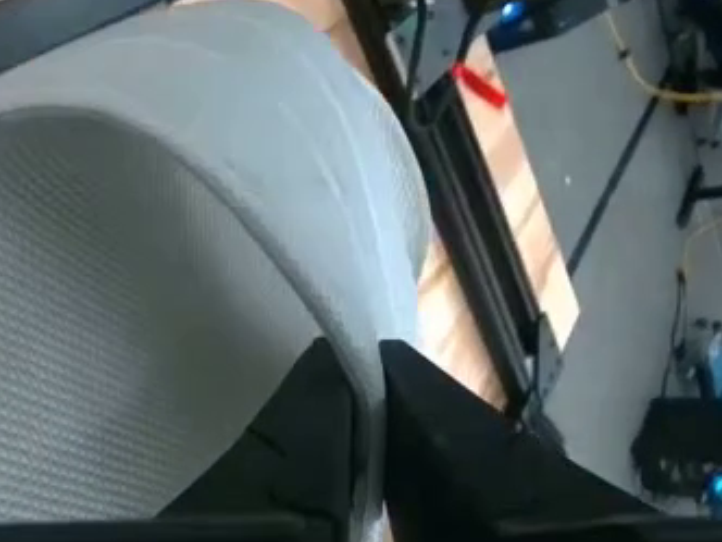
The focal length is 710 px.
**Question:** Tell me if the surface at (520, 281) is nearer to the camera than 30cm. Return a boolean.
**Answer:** False

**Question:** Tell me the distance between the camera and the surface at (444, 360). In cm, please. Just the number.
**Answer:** 55

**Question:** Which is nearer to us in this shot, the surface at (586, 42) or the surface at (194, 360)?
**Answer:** surface at (194, 360)

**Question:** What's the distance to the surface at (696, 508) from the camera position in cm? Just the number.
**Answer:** 335

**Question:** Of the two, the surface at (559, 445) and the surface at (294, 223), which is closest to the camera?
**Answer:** surface at (294, 223)

